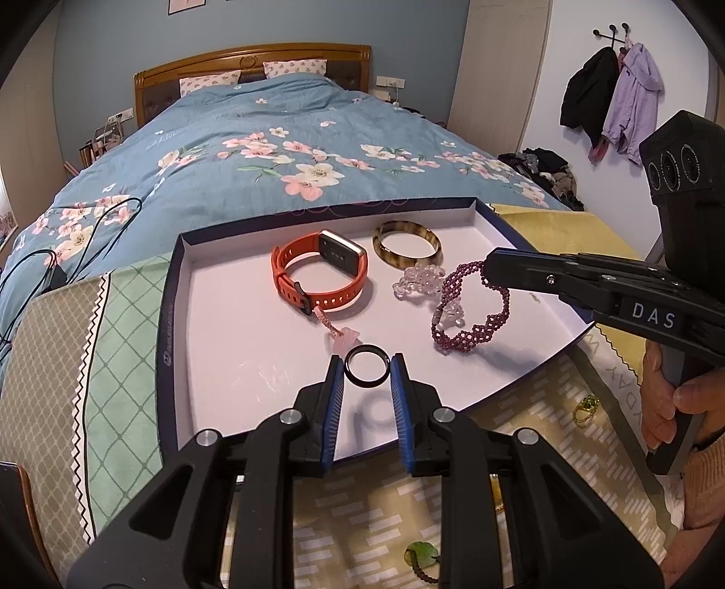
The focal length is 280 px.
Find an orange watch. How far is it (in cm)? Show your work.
Position in the image: (338, 250)
Endpoints: (275, 285), (367, 257)
Apparent span = √((367 − 275)² + (285 − 257)²) = 96 px
True span ≈ 6.6 cm
Distance = focal length × true span ÷ apparent span = 280 × 6.6 ÷ 96 = 19.2 cm
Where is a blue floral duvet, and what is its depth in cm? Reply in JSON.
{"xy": [290, 142], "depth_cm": 64.3}
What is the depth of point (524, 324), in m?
0.20
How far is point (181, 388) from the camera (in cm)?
12.8
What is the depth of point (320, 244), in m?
0.21
